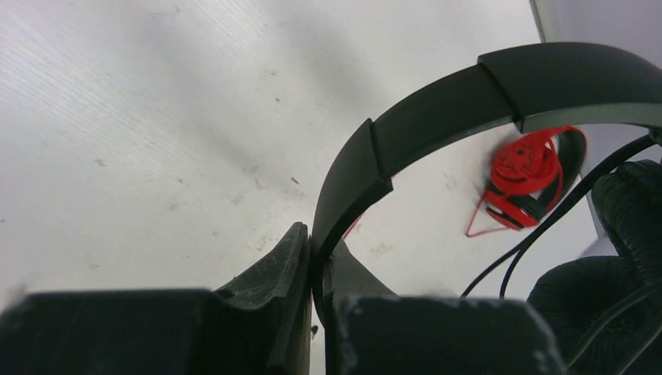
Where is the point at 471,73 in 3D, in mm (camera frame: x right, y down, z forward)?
(33, -28, 79)

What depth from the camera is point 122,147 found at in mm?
312

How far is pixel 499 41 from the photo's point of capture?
41.8cm

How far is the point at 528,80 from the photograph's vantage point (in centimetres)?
7.1

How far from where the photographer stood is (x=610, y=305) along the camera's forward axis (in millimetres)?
145

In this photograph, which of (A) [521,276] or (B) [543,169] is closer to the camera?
(B) [543,169]

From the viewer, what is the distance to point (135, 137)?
12.29 inches

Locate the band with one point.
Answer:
[437, 118]

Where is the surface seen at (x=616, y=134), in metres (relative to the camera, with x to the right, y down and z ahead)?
(0.455, -0.090, 0.529)

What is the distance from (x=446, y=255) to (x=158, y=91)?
1.639ft

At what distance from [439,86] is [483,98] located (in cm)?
1.2

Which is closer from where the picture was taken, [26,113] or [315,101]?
[26,113]

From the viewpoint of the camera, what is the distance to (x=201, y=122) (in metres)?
0.329

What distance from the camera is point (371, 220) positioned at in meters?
0.479

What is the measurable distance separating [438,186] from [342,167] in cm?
43.2

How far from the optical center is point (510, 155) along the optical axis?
0.471 metres

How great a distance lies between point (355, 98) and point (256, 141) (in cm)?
12.0
